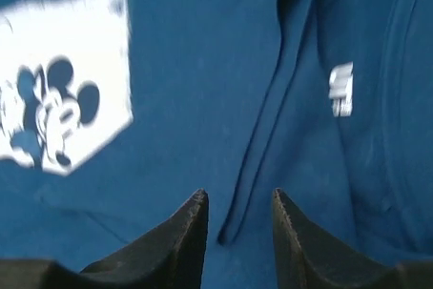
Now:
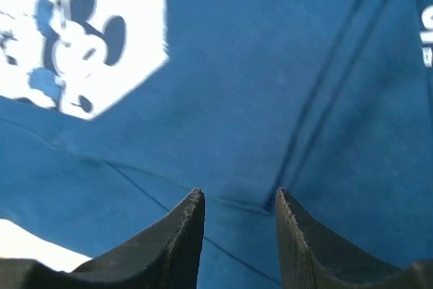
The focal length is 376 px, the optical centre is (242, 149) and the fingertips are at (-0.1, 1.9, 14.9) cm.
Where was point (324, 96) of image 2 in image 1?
[260, 144]
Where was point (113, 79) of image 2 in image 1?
[86, 137]
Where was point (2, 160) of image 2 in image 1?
out of view
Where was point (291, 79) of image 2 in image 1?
[232, 131]
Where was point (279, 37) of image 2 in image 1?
[221, 97]
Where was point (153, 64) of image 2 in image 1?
[119, 122]
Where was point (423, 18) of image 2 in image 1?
[329, 78]
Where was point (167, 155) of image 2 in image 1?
[134, 202]
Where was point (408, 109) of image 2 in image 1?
[326, 149]
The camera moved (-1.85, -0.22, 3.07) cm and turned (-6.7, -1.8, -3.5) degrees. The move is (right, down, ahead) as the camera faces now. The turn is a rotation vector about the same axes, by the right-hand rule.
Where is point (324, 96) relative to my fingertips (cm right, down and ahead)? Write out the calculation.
In image 1: (260, 144)
Lens distortion: small
Without the rotation = (260, 144) rotated by (6.7, 1.8, 3.5) degrees = (274, 101)
Shift in x = 274 - 324 = -50 px
Pixels from centre = 274 - 242 = 32 px
Depth = (focal length * move right - pixels from centre * move ahead) / shift = (376 * (-1.85) - 32 * 3.07) / (-50) = (-695.6 - 98.24) / (-50) = -793.84 / (-50) = 15.9 cm
Right of the camera = (x - centre x) * depth / focal length = (324 - 242) * 15.9 / 376 = 3.5 cm
Down from the camera = (y - centre y) * depth / focal length = (96 - 149) * 15.9 / 376 = -2.2 cm
Offset = (right, down, depth) - fingertips = (3.5, -2.2, 15.9) - (-0.1, 1.9, 14.9) = (3.6, -4.1, 1.0) cm
Is that point where the fingertips would close? no
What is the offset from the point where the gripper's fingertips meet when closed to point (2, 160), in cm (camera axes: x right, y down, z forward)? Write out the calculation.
In image 1: out of view, so can't triangulate
Depth ≈ 26.6 cm
Right of the camera ≈ -17.2 cm
Down from the camera ≈ 0.8 cm
Offset = (right, down, depth) - fingertips = (-17.2, 0.8, 26.6) - (-0.1, 1.9, 14.9) = (-17.1, -1.1, 11.7) cm
Is that point where the fingertips would close? no
